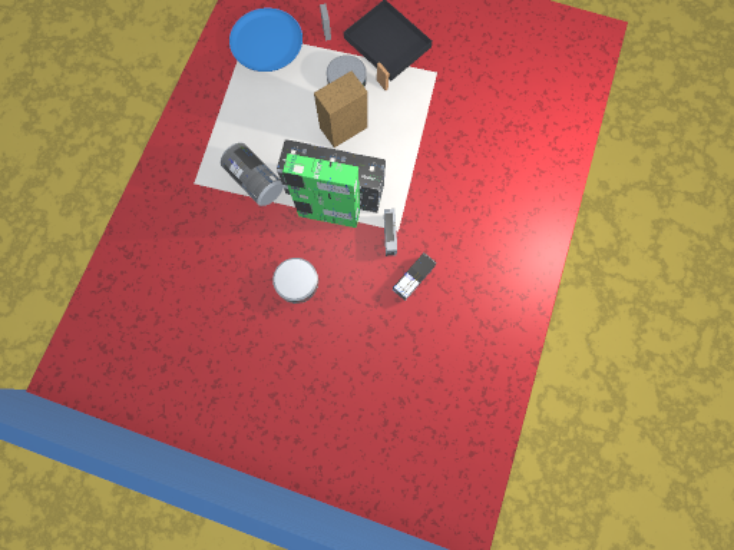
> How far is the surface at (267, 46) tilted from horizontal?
0°
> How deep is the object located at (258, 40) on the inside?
1.1 cm
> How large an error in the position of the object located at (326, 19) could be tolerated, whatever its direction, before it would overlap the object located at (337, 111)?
17.9 cm
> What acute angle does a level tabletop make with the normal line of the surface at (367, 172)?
90°
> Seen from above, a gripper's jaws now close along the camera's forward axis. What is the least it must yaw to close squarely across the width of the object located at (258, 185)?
46°
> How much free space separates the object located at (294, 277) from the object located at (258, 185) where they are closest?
12.5 cm
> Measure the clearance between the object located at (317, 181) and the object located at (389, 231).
4.9 cm
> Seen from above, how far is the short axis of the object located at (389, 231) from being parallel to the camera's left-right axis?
2°
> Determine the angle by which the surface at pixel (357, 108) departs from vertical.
1°
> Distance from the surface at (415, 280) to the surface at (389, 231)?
10.7 cm
